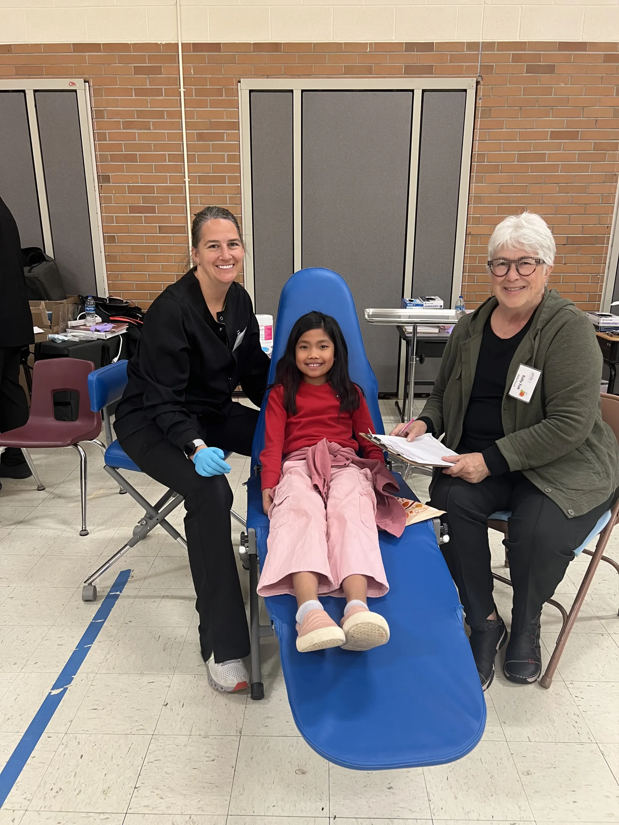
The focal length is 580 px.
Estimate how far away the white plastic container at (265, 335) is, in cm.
308.0
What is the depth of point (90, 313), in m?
4.105
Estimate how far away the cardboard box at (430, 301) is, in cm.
402.7
